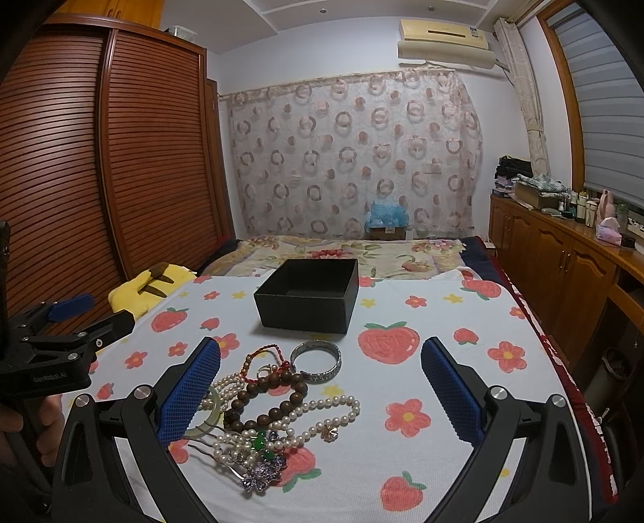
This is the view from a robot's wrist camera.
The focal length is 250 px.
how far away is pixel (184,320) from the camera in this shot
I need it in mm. 390 millimetres
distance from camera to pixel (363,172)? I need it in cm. 202.2 centimetres
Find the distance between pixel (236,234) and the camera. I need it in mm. 2533 millimetres
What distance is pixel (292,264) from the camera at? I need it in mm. 439 millimetres
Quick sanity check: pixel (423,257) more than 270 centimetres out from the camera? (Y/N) N
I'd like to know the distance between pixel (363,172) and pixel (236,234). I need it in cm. 145.7 centimetres
